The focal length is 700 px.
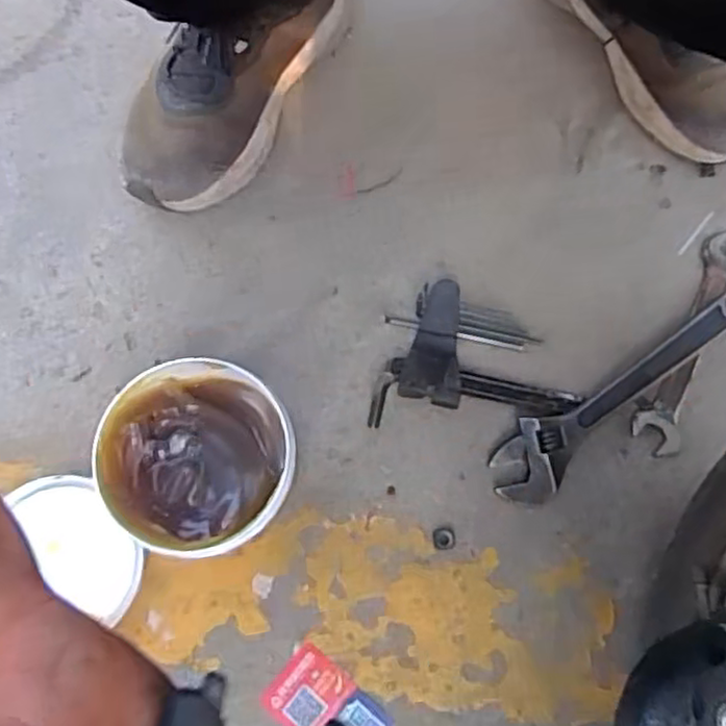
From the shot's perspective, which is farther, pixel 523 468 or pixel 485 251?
pixel 485 251

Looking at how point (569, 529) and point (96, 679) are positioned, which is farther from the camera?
point (569, 529)

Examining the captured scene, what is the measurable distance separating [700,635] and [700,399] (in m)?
0.308

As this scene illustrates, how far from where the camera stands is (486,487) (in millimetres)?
544

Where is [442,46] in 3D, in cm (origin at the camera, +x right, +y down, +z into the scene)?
(7.4, -29.6, 65.3)

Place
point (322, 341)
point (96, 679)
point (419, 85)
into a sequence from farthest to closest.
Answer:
point (419, 85) > point (322, 341) > point (96, 679)

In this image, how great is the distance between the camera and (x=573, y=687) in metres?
0.505

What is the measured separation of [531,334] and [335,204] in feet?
0.661

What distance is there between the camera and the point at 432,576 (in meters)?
0.530

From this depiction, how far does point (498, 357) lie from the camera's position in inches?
22.53

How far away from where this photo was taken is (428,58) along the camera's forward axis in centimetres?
65.0

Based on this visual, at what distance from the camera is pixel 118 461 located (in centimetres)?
45.0

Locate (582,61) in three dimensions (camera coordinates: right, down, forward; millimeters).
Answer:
(201, -275, 635)

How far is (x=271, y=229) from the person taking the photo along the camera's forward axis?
60.4 cm

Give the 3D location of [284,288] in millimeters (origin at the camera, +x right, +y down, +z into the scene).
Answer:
(-65, -63, 591)

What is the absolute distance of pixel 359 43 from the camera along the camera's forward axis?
0.642 m

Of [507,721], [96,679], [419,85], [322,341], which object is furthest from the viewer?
[419,85]

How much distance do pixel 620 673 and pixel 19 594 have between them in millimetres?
460

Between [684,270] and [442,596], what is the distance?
335mm

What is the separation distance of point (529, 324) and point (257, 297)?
8.93 inches

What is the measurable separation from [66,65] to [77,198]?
0.443 ft

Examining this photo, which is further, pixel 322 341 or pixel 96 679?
pixel 322 341

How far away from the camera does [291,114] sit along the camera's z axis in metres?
0.620
